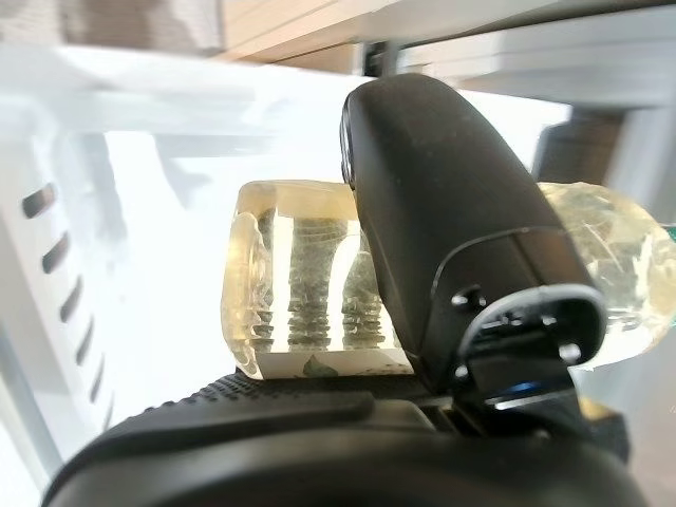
Input: i need the depth for the spot at pixel column 514, row 246
(in inches) Round it. Leave out the unit.
Output: 2
Input: Distance of the spot at pixel column 468, row 294 from the lens, in inches? Round it. Leave out the unit.
Output: 2
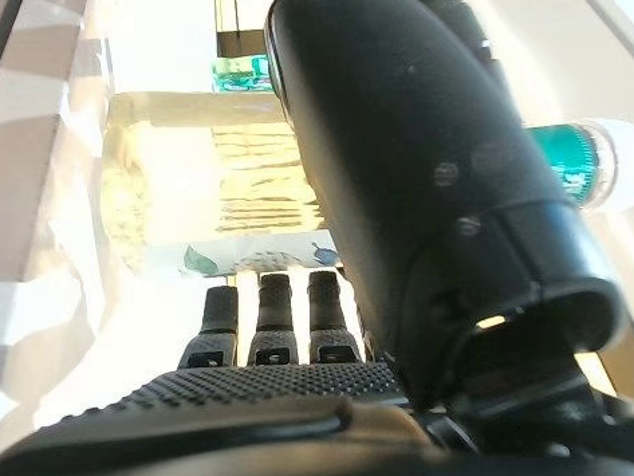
Input: i need the depth for the spot at pixel column 42, row 247
(in inches) Round it. Leave out the unit.
Output: 7
Input: Distance of the spot at pixel column 544, row 286 from the lens, in inches? Round it. Leave out the unit.
Output: 2
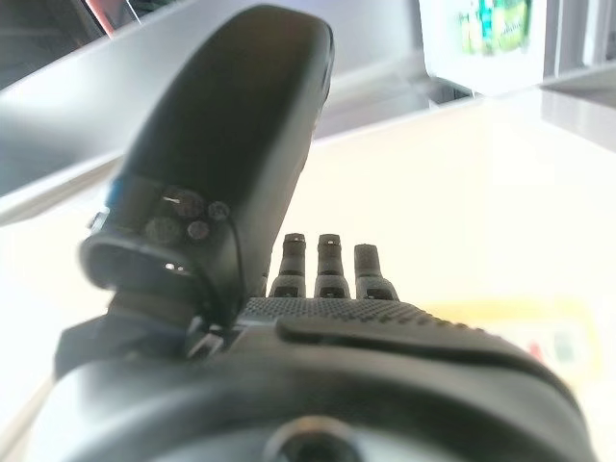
Input: i need the depth for the spot at pixel column 358, row 74
(in inches) Round it. Leave out the unit.
Output: 44
Input: Distance of the spot at pixel column 171, row 333 from the lens, in inches? Round it. Leave out the unit.
Output: 2
